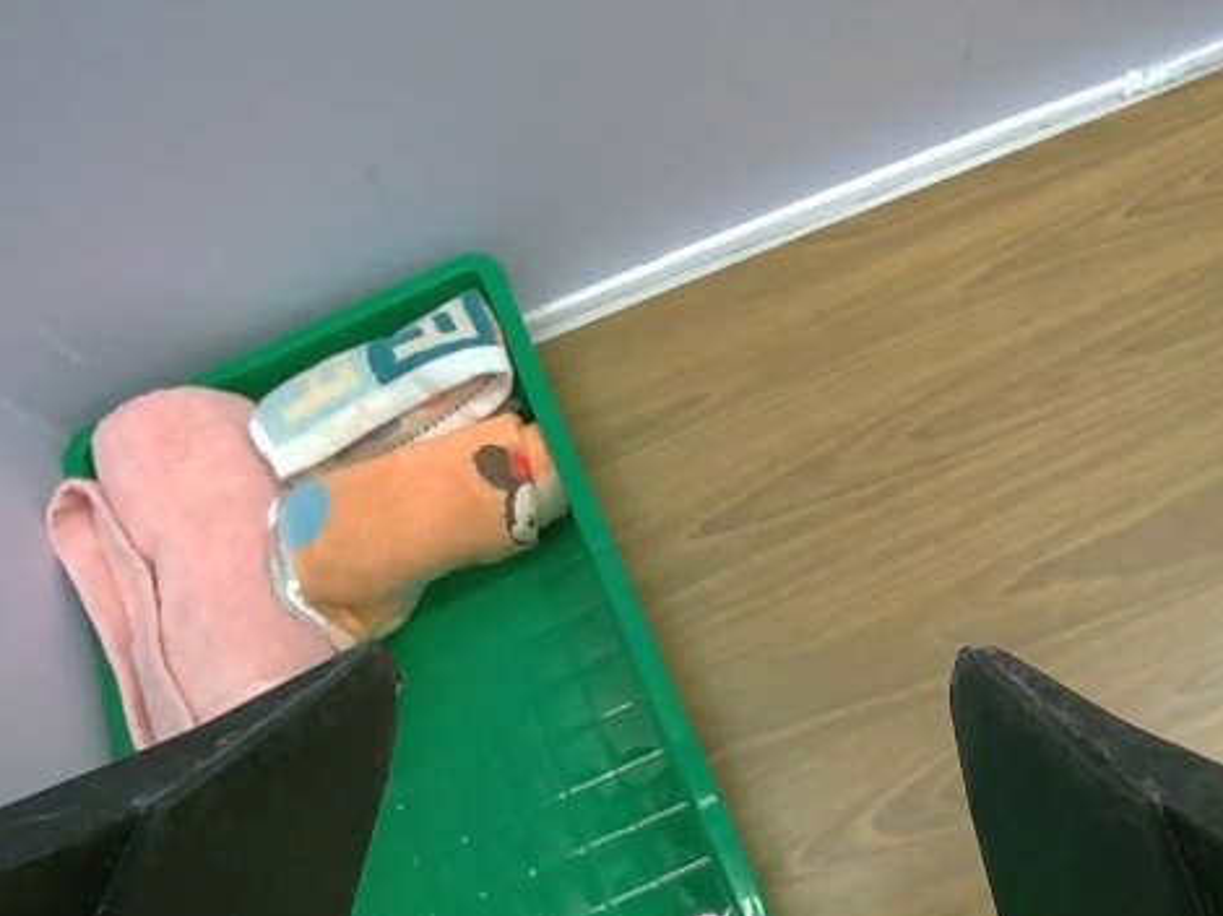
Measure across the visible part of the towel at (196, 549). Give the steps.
True span ≈ 9.3 cm
Endpoints: (80, 597), (261, 523)
Span in the image = √((261 − 80)² + (597 − 523)²) = 196 px
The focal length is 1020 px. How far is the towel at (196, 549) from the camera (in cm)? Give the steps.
Distance from the camera = focal length × true span / span in the image = 1020 × 9.3 / 196 = 48.4 cm
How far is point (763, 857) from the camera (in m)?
0.461
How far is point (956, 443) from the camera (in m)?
0.518
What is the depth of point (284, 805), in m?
0.113
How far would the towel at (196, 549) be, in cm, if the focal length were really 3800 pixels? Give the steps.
Distance from the camera = focal length × true span / span in the image = 3800 × 9.3 / 196 = 180.3 cm
